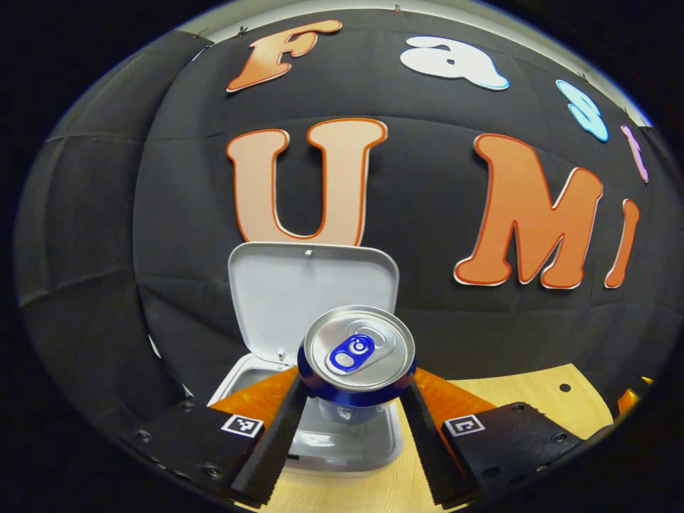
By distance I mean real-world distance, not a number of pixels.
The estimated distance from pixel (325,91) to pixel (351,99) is 64 millimetres.
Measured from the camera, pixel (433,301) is 413 millimetres away.
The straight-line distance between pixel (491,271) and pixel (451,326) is 158 millimetres.
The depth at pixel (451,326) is 421 millimetres.
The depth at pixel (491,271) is 365 millimetres.
